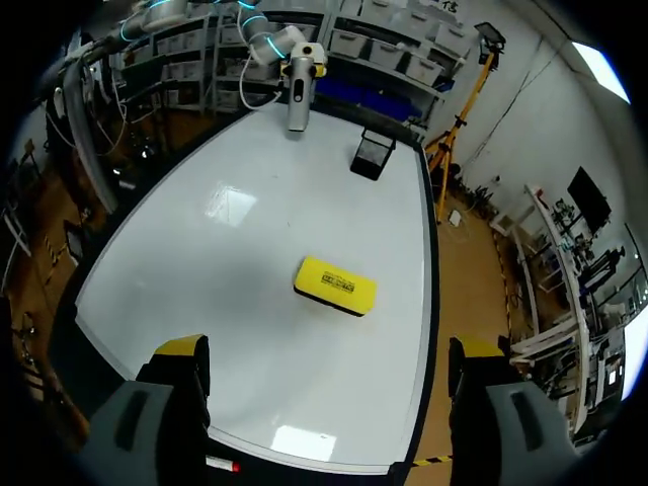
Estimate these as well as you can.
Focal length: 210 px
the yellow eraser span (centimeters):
11.1
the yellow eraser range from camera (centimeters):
28.4
